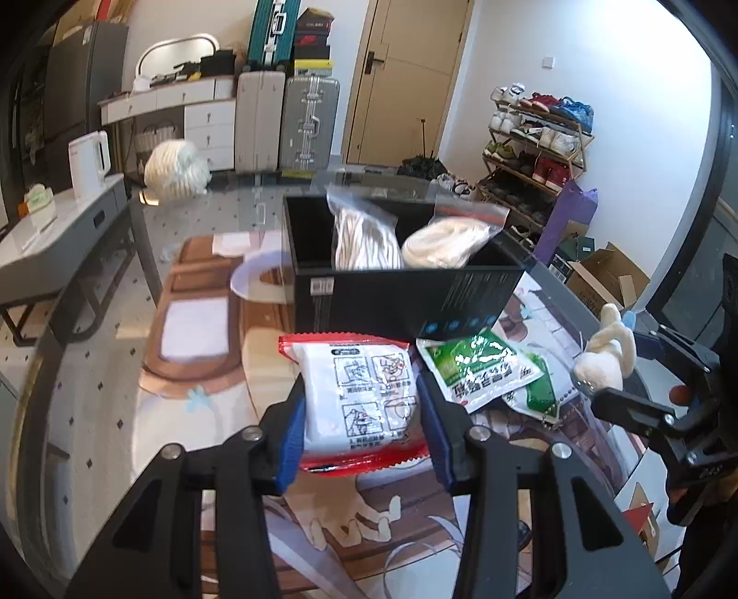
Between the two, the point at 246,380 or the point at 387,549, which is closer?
the point at 387,549

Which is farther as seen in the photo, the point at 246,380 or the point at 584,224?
the point at 584,224

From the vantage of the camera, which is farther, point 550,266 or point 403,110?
point 403,110

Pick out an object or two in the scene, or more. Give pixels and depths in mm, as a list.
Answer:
- white plate [256, 281]: 247 mm
- open black box [406, 295]: 179 mm
- plush toy [609, 341]: 132 mm
- shoe rack [535, 148]: 1246 mm

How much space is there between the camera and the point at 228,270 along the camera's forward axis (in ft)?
0.829

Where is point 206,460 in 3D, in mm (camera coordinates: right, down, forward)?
(-47, 46, 65)

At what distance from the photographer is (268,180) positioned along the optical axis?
5.563 feet

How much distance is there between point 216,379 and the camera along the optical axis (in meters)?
0.166

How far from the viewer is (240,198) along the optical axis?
4.673 feet

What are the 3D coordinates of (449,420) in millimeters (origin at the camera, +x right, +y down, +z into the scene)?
(28, 38, 87)

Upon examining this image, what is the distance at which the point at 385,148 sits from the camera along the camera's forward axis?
2.252m

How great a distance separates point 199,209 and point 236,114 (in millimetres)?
688

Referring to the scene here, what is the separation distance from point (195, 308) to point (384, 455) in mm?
193

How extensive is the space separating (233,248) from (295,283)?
18.1 cm

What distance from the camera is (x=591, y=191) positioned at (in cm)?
110.7

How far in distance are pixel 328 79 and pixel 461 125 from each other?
1.327 m

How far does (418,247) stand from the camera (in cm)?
22.9

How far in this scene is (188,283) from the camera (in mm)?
228
